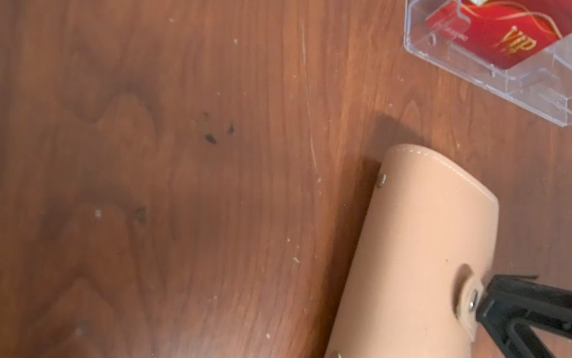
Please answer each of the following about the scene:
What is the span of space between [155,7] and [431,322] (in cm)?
16.2

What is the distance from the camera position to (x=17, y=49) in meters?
0.113

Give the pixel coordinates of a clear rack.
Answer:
(422, 26)

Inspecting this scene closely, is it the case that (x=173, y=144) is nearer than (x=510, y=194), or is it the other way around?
(x=173, y=144)

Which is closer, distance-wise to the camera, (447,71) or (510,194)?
(447,71)

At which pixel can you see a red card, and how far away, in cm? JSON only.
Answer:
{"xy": [519, 10], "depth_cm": 18.4}

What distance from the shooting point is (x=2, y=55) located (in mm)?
111

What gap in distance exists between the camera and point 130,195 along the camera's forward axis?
4.89 inches

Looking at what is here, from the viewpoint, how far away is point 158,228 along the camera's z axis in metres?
0.127

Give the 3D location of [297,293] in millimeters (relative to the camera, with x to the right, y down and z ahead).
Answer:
(5, 45, 152)

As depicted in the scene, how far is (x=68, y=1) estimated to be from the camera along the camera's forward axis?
120 mm

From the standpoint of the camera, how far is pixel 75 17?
0.396 feet

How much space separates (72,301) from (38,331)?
11 mm

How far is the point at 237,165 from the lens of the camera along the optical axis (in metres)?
0.141

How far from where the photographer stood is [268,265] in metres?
0.146

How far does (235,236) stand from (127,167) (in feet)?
0.142

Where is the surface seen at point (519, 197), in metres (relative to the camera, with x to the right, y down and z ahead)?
(0.169, 0.013, 0.251)

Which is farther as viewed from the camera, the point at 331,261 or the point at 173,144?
the point at 331,261

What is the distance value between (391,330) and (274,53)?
11.7 centimetres
